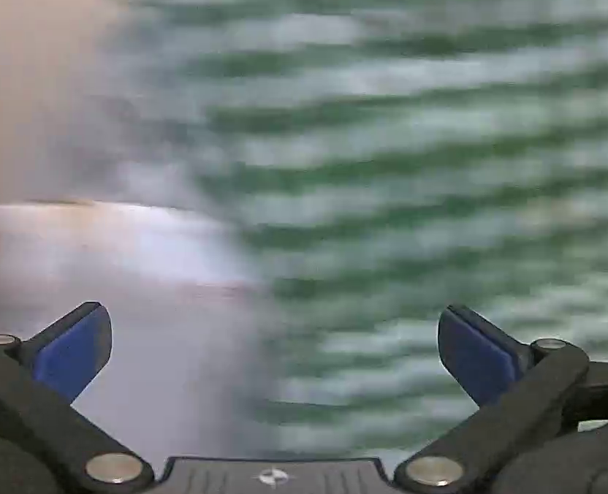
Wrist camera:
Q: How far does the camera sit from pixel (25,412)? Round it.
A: About 7 cm.
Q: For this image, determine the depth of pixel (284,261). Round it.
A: About 52 cm.
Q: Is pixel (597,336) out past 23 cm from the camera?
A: Yes.
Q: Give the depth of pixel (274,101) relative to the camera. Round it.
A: About 53 cm.
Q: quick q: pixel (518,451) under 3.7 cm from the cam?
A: No.
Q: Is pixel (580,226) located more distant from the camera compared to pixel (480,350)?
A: Yes.
